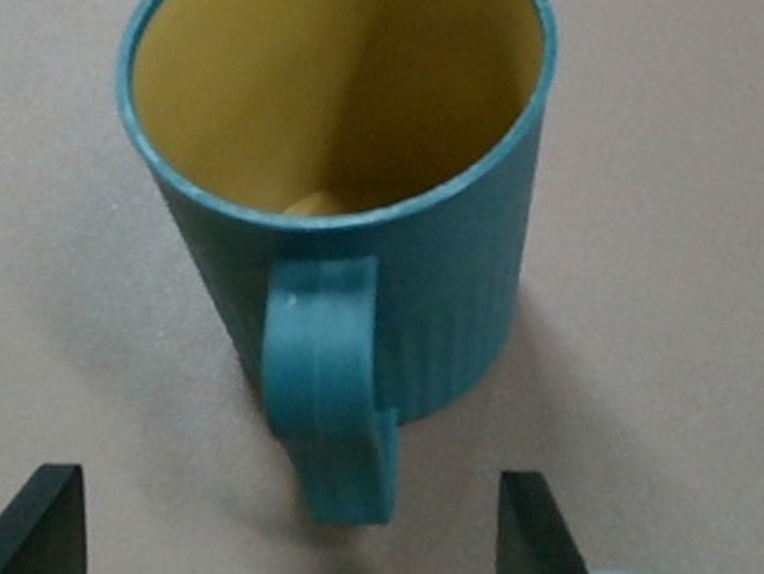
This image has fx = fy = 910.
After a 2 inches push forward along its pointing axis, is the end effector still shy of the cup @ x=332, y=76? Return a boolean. True
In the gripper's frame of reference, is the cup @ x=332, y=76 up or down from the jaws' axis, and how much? 3.3 inches up
